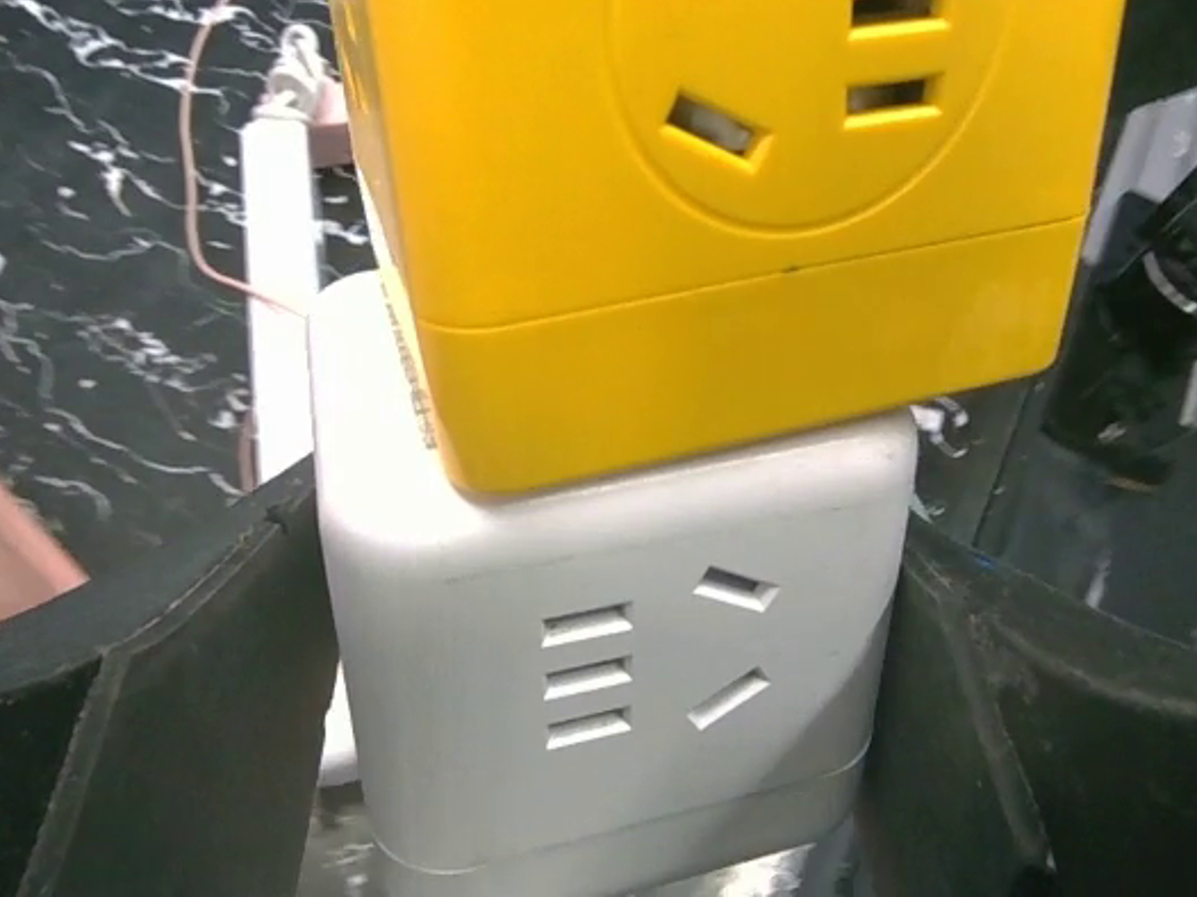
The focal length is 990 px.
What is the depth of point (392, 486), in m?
0.089
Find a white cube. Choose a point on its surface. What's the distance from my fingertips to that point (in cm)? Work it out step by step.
Where the fingertips would meet: at (583, 477), depth ~ 14.9 cm
White cube: at (617, 649), depth ~ 9.6 cm
Forward = object depth - fingertip depth = 9.6 - 14.9 = -5.3 cm
Right of the fingertips ~ 0.4 cm
Down from the fingertips ~ 1.1 cm
Distance = sqrt(forward**2 + right**2 + down**2) = sqrt((-5.3)**2 + 0.4**2 + 1.1**2) = 5.4 cm
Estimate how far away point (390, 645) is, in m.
0.091
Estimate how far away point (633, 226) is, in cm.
7.3
